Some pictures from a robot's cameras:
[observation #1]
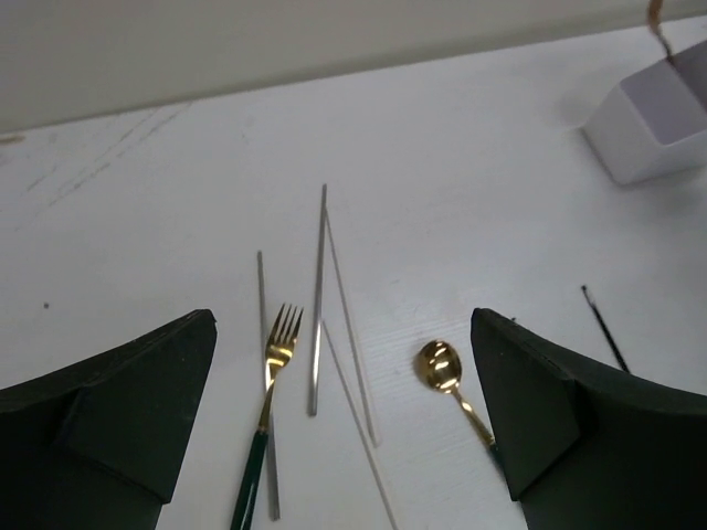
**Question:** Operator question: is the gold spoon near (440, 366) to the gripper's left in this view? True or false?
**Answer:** false

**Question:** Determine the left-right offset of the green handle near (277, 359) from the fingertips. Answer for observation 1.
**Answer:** Best guess: 64 mm to the left.

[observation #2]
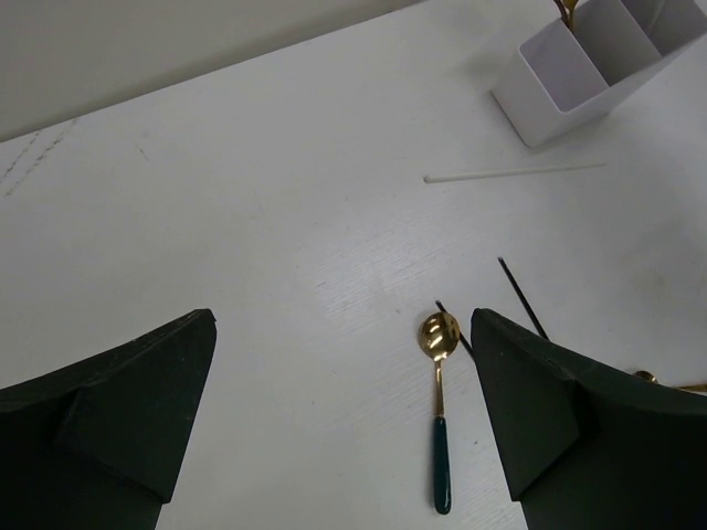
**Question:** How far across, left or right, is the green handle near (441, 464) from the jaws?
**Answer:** Approximately 85 mm to the right.

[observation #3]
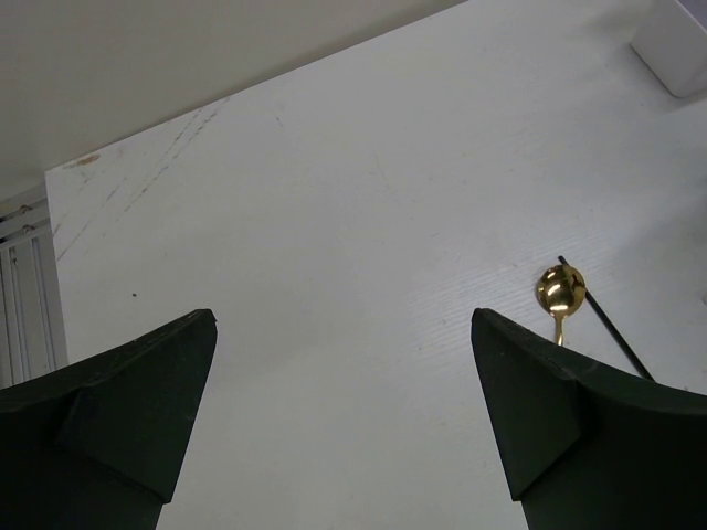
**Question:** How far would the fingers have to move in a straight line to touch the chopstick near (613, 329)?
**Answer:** Around 334 mm to the chopstick near (613, 329).

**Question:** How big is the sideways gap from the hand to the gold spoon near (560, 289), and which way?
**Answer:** Something like 193 mm to the right.

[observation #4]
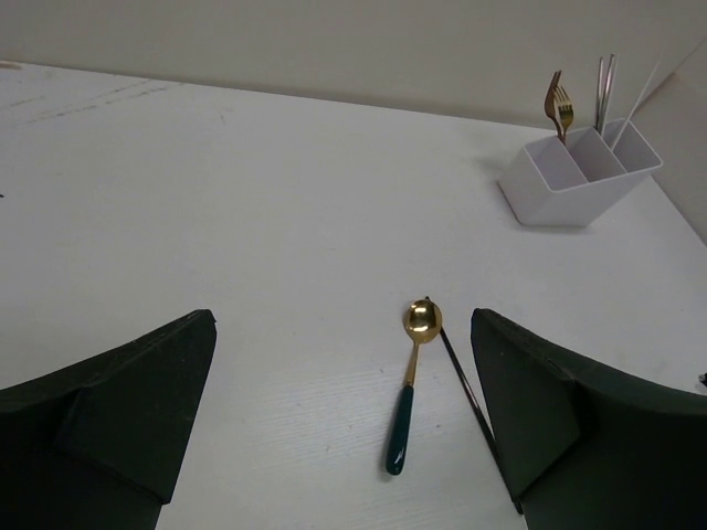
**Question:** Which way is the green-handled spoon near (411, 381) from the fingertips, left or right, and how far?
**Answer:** 60 mm to the right, roughly.

